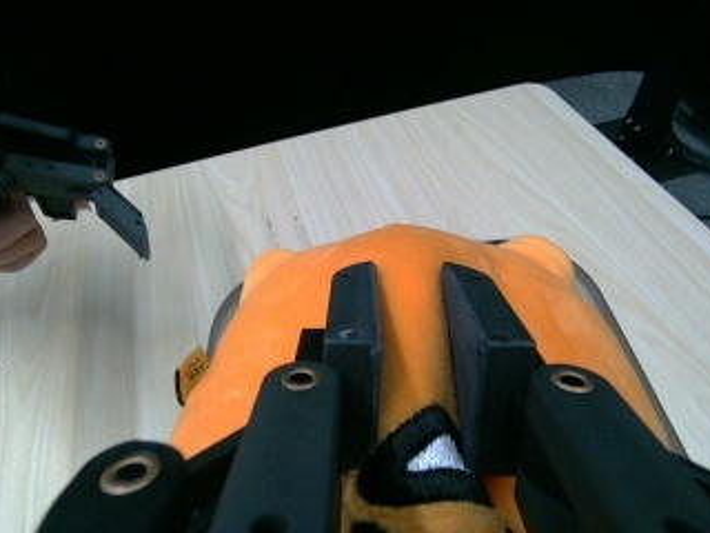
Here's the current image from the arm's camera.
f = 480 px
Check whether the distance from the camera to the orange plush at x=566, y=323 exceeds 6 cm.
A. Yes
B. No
A
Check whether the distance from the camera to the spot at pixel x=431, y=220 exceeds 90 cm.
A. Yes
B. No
B
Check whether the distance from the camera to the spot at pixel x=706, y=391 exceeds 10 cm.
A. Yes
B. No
A
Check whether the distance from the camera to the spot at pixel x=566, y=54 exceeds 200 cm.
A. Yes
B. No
B
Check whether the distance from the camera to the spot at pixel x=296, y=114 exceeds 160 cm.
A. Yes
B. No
B
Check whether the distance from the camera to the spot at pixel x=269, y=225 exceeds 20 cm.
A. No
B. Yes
B
